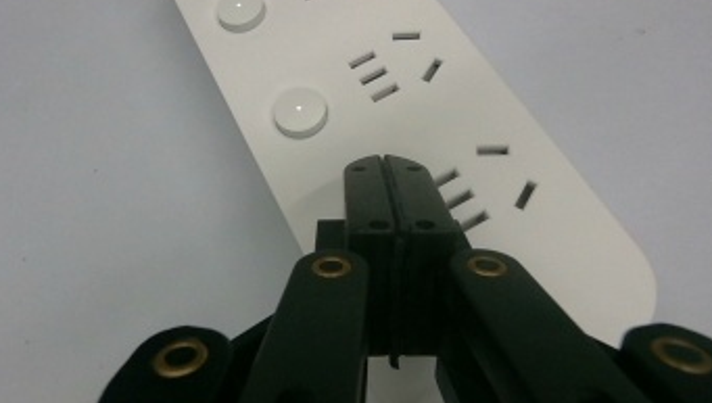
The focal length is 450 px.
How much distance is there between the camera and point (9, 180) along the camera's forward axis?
17.0 centimetres

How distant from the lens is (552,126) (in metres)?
0.155

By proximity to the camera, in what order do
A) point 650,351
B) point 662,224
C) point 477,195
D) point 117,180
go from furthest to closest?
point 117,180
point 662,224
point 477,195
point 650,351

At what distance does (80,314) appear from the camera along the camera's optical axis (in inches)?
5.79

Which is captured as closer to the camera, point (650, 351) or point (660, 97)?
point (650, 351)

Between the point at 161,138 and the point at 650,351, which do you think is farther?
the point at 161,138

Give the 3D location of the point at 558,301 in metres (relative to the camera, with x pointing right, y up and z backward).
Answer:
(0.047, -0.023, -0.104)

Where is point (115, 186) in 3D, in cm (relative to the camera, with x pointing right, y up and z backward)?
(-8.8, 0.5, -16.4)

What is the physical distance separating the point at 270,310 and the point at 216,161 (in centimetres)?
5.9

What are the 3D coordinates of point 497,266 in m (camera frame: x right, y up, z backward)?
(0.024, -0.011, -0.077)

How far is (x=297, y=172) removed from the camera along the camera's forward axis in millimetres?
124

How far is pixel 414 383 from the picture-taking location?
0.095 m

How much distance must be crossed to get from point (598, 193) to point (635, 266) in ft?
0.146

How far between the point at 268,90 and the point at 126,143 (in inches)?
2.82

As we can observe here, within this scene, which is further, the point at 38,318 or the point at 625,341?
the point at 38,318

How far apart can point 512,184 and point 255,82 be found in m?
0.080

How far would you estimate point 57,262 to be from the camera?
0.155 meters

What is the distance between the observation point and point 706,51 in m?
0.160

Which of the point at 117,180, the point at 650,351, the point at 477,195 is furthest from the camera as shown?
the point at 117,180

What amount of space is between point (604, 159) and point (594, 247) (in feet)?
0.175

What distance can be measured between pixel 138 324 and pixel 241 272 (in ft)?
0.121

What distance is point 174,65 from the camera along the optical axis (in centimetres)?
18.4

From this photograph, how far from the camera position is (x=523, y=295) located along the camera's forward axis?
6.9cm
